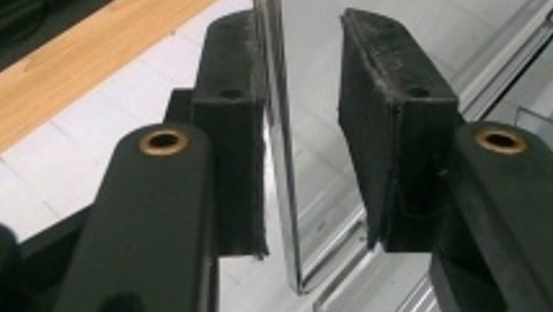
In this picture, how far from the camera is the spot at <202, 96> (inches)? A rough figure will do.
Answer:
3 inches
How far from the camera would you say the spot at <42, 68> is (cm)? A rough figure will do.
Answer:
37 centimeters
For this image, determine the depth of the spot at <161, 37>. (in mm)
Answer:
370 millimeters
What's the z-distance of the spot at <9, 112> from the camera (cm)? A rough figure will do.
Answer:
34 centimeters
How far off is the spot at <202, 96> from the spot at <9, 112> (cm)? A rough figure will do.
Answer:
30 centimeters
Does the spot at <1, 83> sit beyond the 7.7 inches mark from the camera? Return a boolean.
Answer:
True
